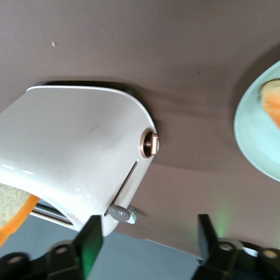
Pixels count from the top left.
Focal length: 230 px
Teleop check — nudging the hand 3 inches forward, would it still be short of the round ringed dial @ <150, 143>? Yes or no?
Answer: yes
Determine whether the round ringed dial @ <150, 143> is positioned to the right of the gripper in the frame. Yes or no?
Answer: no
